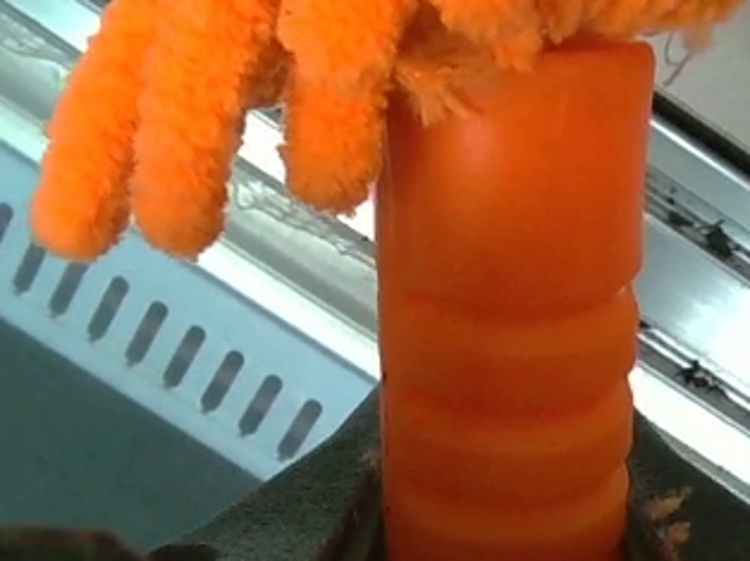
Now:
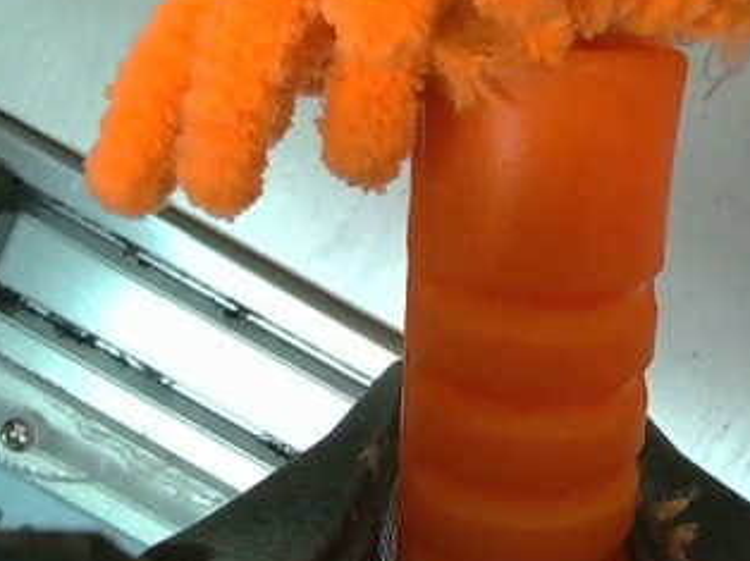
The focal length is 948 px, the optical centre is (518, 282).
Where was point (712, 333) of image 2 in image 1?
out of view
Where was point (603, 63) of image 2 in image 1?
moved
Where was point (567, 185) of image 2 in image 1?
moved
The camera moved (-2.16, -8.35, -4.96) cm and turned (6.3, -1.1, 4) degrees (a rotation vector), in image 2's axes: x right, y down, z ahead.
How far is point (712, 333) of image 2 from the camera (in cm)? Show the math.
Same point in image 1: out of view, so can't triangulate
Depth ≈ 25.3 cm
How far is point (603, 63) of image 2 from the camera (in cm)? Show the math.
Same point in image 1: it moved, so can't triangulate
Depth ≈ 7.5 cm
